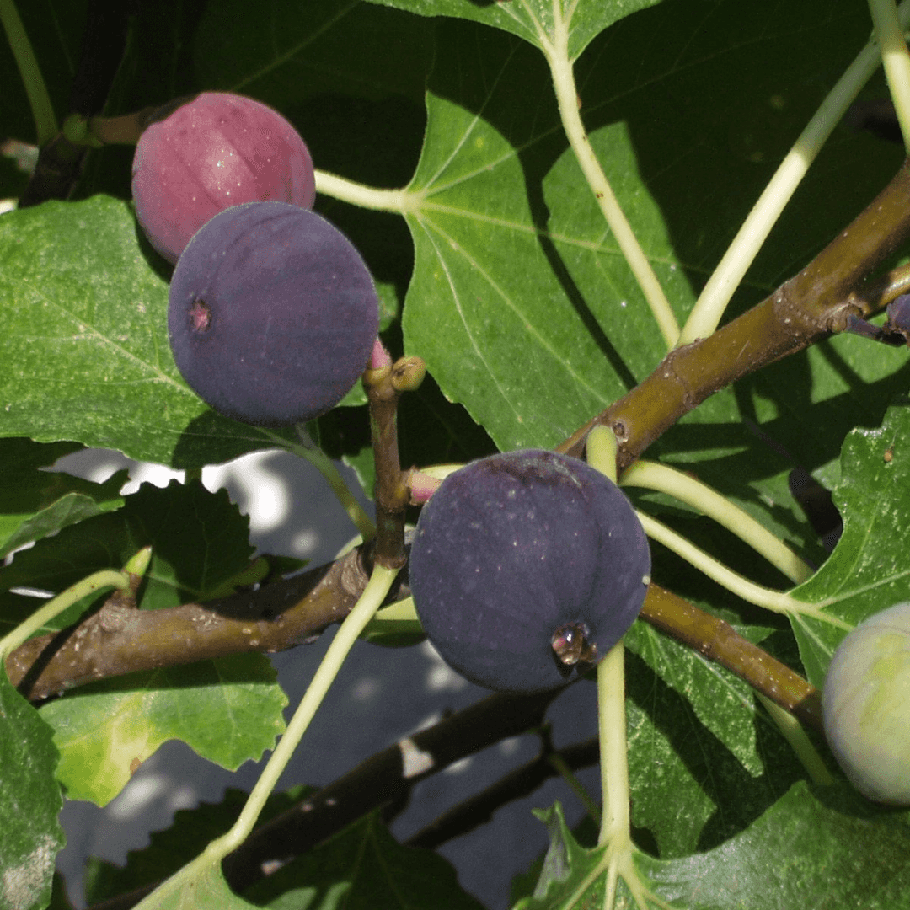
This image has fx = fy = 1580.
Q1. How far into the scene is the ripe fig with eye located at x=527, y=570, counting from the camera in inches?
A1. Approx. 9.7 in.

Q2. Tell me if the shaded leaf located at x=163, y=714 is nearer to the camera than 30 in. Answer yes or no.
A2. Yes.

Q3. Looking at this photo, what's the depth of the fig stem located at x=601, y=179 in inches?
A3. Approx. 12.5 in.

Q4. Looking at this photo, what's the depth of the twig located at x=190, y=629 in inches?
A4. Approx. 13.0 in.

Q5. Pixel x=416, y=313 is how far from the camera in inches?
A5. Approx. 13.6 in.

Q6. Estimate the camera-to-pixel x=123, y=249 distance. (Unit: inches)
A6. Approx. 13.5 in.

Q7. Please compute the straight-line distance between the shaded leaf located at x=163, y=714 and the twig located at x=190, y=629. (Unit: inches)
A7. Approx. 2.1 in.

